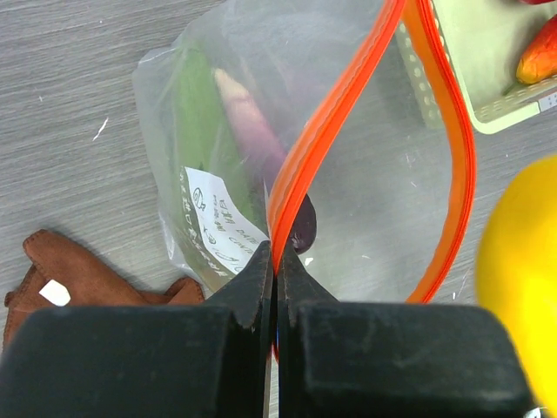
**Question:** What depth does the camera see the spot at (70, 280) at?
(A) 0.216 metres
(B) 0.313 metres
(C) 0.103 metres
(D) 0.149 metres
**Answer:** (B) 0.313 metres

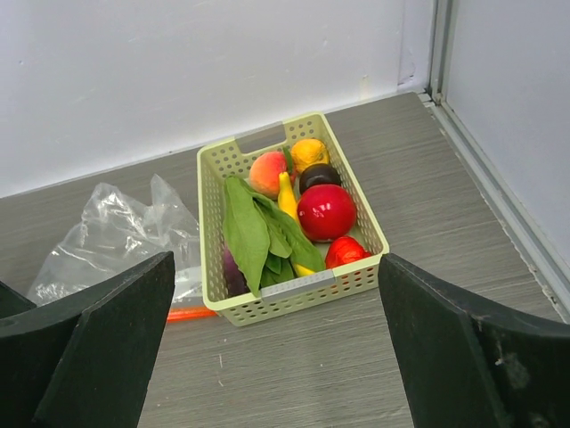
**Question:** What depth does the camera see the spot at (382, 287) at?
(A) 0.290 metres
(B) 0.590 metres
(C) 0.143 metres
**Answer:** (C) 0.143 metres

